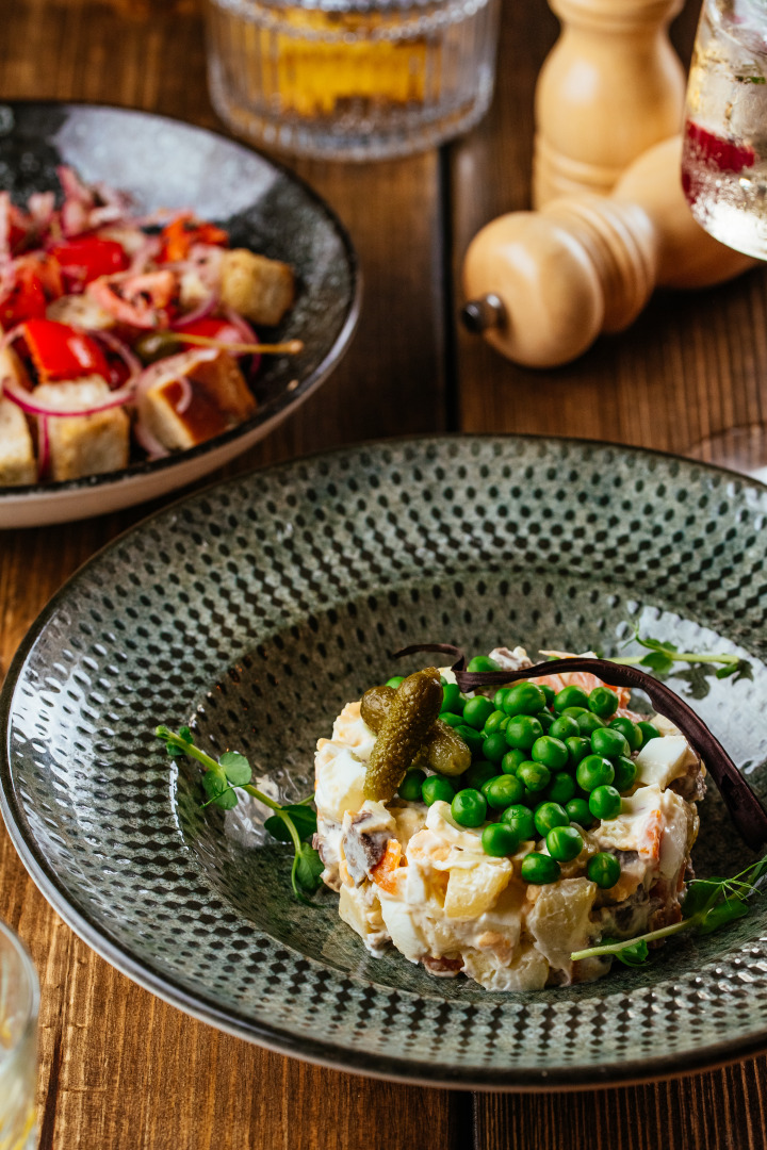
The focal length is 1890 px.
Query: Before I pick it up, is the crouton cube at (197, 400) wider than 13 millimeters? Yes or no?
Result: Yes
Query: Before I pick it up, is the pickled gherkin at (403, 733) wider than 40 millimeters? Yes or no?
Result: No
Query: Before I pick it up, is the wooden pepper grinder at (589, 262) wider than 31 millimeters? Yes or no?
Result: Yes
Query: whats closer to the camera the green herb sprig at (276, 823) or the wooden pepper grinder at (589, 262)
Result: The green herb sprig
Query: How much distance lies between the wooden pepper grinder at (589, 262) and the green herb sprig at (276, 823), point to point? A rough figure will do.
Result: 26 centimeters
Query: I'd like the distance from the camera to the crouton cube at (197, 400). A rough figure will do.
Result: 60 centimeters
